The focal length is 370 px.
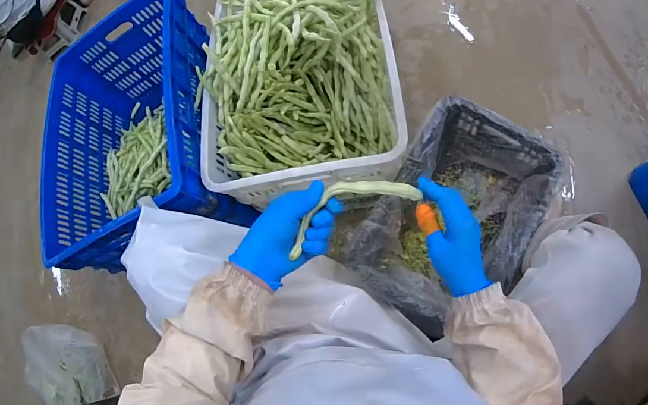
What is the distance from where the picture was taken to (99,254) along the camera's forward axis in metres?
0.696

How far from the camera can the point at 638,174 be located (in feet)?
2.004

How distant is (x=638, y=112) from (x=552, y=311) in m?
0.712

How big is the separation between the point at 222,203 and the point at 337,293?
0.330 metres

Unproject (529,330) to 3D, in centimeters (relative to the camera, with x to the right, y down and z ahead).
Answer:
(23.0, 14.7, 34.9)

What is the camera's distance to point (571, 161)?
73.0 centimetres

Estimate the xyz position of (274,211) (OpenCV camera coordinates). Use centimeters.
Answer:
(-5.5, 1.0, 39.9)

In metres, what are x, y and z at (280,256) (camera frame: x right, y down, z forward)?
(-0.047, 0.058, 0.390)

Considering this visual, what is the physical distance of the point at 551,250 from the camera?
41.0cm

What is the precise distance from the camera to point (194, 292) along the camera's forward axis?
355mm

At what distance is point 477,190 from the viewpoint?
2.545ft

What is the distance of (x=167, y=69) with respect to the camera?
2.124ft

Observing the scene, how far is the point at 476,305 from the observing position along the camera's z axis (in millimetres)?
362

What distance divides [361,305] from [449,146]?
1.446 ft

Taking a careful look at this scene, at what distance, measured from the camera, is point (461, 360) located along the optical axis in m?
0.383

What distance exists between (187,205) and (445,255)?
1.507 ft
